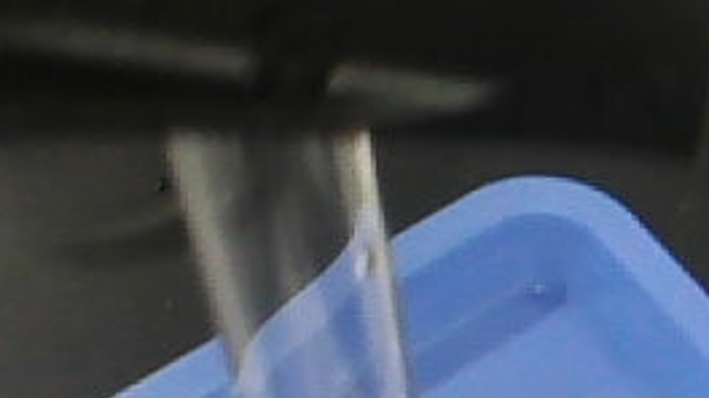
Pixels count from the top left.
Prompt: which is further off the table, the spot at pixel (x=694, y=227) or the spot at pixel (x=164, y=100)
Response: the spot at pixel (x=164, y=100)

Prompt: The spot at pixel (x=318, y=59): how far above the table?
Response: 303 millimeters

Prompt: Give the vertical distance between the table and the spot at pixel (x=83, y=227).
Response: 0 millimeters

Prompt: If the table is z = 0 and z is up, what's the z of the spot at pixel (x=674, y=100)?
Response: 301 millimeters

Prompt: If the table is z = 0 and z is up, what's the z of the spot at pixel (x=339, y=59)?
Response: 303 millimeters

